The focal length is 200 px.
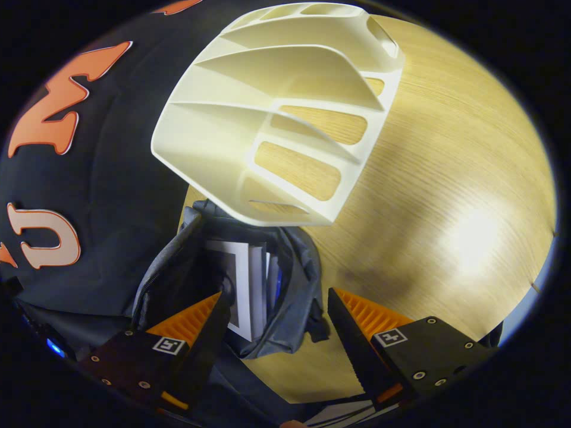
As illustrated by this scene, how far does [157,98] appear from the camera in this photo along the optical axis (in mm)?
292

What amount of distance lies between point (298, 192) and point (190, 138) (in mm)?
181

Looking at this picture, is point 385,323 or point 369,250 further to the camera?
point 369,250

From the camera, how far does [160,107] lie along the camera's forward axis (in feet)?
1.030

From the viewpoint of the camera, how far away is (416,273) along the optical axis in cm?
16.4

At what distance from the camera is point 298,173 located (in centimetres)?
26.0

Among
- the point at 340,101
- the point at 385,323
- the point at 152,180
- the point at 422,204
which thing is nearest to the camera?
the point at 385,323

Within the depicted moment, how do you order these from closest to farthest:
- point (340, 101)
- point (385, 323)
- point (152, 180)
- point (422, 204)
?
point (385, 323)
point (422, 204)
point (340, 101)
point (152, 180)

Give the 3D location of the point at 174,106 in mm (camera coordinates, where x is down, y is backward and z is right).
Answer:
(-172, -191, -149)

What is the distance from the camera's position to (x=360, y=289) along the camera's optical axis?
204mm

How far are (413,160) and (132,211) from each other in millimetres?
571

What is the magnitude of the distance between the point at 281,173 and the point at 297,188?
40mm

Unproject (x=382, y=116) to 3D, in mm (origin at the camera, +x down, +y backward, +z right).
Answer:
(-141, -190, 126)

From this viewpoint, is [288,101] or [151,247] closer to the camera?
[288,101]

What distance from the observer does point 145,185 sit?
37.9 cm

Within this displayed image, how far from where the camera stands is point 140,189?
1.218 ft

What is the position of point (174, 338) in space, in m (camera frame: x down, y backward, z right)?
(0.076, -0.068, -0.058)

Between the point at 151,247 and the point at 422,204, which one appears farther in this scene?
the point at 151,247

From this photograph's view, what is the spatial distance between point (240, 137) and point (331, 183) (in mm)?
173

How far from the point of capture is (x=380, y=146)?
20.2 centimetres

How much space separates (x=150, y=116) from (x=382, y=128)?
0.473 metres

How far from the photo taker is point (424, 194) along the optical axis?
6.66 inches

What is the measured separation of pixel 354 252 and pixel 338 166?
122 millimetres
